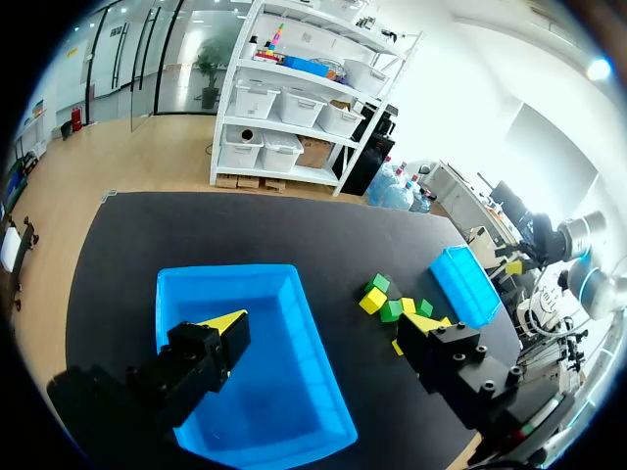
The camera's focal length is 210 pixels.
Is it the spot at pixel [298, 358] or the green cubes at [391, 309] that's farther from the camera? the green cubes at [391, 309]
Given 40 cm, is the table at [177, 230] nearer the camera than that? yes
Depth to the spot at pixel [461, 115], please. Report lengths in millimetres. around 2161 mm
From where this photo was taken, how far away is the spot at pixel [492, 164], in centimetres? around 244.1 cm
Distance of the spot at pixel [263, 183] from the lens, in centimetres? around 161.7 cm
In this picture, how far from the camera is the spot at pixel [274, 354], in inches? around 9.1 in
